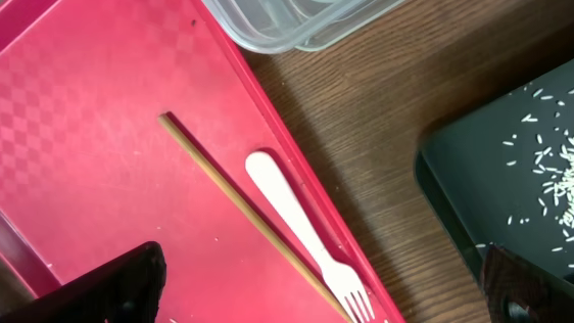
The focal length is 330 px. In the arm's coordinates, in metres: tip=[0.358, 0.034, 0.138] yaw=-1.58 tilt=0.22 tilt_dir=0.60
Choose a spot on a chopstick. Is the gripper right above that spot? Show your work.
Chopstick: at (165, 120)
Going straight down, the gripper lands at: (350, 136)
Error right in the image ≈ -0.139 m
Error up in the image ≈ 0.009 m
Image right, in the arm's axes = (cos(yaw), sin(yaw)) = (cos(-1.58), sin(-1.58)) = (-0.009, -1.000)
Image up, in the arm's axes = (-sin(yaw), cos(yaw)) = (1.000, -0.009)
Move = error right * image right + error up * image up = -0.139 * (-0.009, -1.000) + 0.009 * (1.000, -0.009) = (0.010, 0.139) m
Target = tip + move = (0.358, 0.034) + (0.010, 0.139) = (0.368, 0.173) m
Distance to move = sqrt(0.010^2 + 0.139^2) = 0.139 m
Lined up (within 0.02 m)? 0.139 >= 0.02, so no
